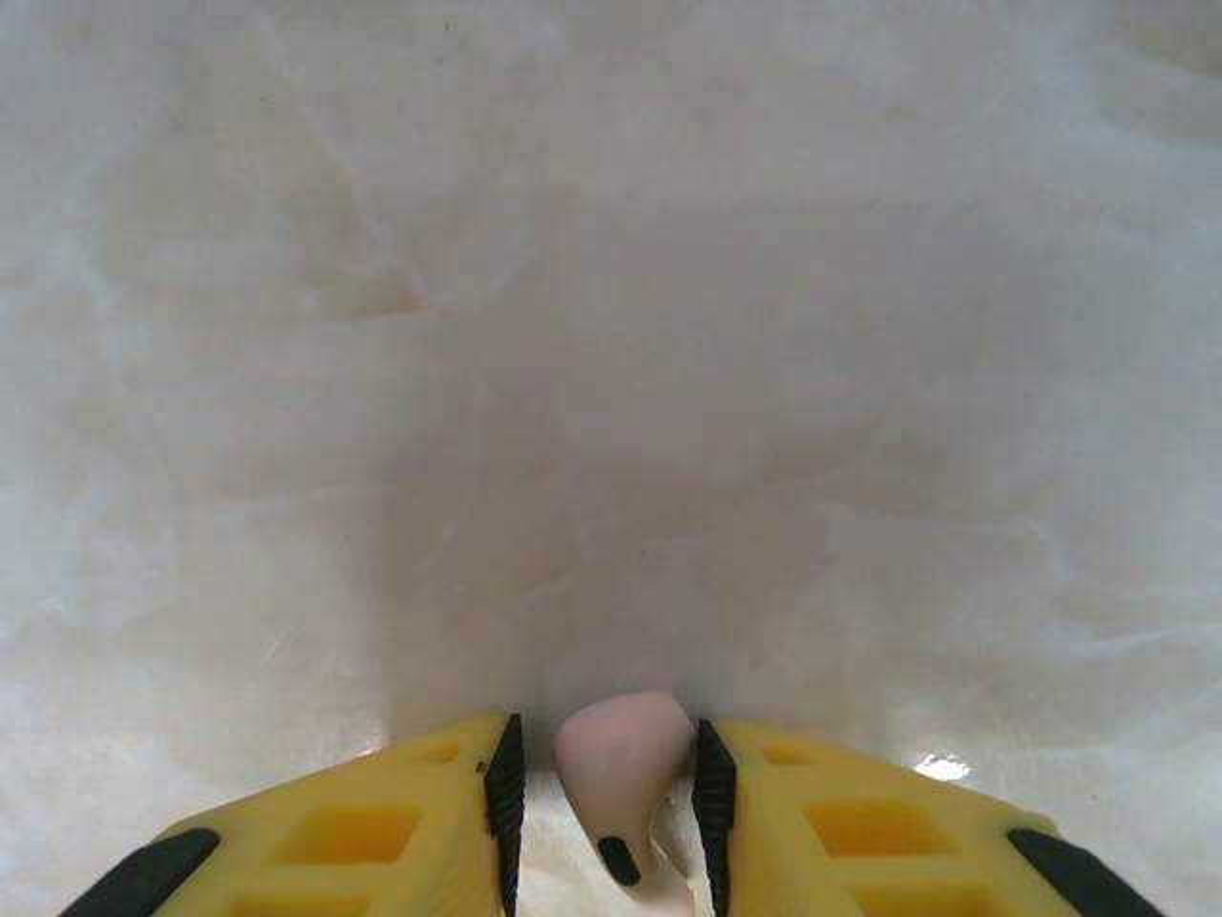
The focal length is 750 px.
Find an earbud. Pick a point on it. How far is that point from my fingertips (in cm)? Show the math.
Where the fingertips would meet: pixel (616, 750), depth ≈ 9.3 cm
Earbud: pixel (621, 749), depth ≈ 8.7 cm
Forward = object depth − fingertip depth = 8.7 − 9.3 = -0.6 cm
Right of the fingertips ≈ 0.1 cm
Down from the fingertips ≈ -0.2 cm
Straight-line distance = √(forward² + right² + down²) = √((-0.6)² + 0.1² + (-0.2)²) = 0.6 cm
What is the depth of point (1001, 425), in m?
0.08
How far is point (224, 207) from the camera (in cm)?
8.1
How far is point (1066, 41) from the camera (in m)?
0.07
